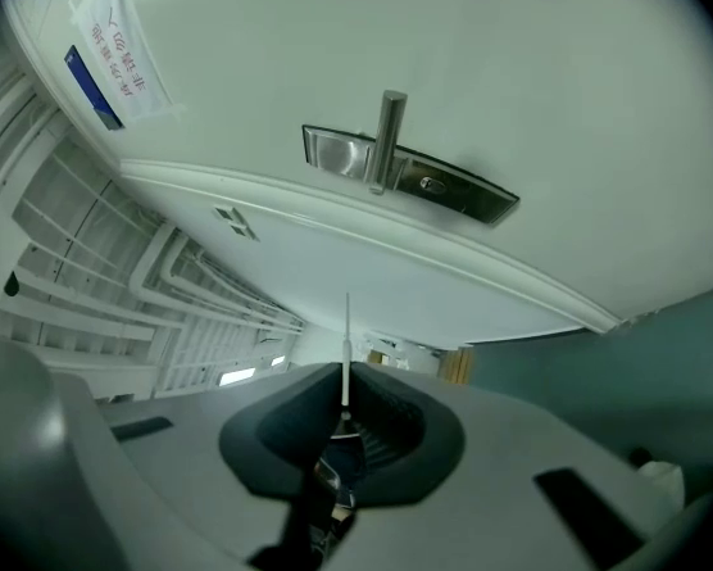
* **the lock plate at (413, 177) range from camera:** 251 mm
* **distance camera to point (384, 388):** 81 mm
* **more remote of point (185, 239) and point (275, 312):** Point (275, 312)
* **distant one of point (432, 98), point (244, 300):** Point (244, 300)
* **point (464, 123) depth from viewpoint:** 165 mm
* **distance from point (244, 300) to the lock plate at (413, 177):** 2484 mm
